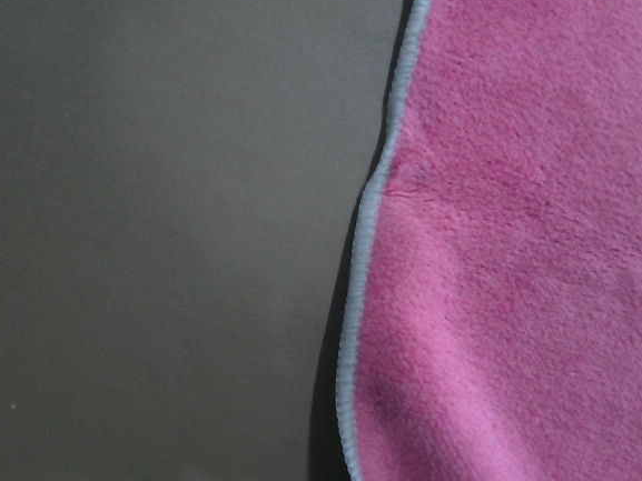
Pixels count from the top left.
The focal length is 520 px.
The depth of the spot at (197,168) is 0.165 m.
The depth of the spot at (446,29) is 0.178 m.
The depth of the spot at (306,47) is 0.172 m.
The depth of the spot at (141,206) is 0.162 m.
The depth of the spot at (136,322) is 0.160 m.
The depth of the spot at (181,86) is 0.166 m.
